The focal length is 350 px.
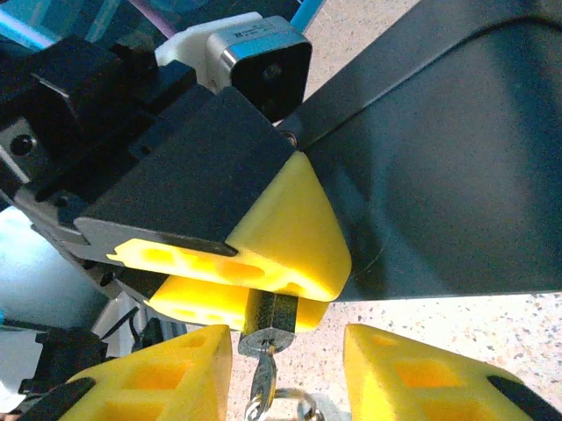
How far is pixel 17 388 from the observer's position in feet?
1.034

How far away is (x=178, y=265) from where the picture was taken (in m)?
0.094

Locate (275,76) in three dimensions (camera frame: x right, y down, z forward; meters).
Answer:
(-0.003, -0.060, 0.149)

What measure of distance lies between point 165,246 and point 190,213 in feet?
0.037

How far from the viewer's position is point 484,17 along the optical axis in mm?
66

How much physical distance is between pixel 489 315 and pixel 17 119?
0.763 feet

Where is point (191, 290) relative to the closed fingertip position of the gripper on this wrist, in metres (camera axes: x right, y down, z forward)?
(-0.034, -0.007, 0.031)

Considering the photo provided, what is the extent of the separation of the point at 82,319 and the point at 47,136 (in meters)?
0.762

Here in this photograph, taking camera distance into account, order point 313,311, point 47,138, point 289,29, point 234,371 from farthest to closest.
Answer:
point 234,371
point 289,29
point 313,311
point 47,138

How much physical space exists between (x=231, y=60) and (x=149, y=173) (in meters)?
0.069

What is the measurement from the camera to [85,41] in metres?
0.096

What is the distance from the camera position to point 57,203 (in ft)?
0.290

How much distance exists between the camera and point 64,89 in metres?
0.086

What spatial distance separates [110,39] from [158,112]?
0.521 meters

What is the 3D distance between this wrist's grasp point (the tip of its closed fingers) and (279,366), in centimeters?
23.1

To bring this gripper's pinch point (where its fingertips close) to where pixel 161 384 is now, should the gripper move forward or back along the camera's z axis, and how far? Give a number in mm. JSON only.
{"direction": "back", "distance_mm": 20}

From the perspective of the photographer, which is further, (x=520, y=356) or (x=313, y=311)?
(x=520, y=356)

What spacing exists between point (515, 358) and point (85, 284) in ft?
2.397

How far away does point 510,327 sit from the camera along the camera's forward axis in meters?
0.188

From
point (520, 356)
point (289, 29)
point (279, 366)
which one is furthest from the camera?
point (279, 366)

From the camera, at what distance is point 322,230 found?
0.312 ft

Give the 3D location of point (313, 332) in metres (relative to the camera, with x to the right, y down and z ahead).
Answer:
(0.026, 0.100, 0.288)

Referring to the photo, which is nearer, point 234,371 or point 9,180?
point 9,180

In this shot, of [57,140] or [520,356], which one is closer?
[57,140]

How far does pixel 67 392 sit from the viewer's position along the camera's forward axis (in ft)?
0.197

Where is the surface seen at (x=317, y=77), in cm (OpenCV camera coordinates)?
(4.5, -17.7, 44.3)

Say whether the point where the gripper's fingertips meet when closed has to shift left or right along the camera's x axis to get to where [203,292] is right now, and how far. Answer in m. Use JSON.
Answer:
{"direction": "left", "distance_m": 0.030}
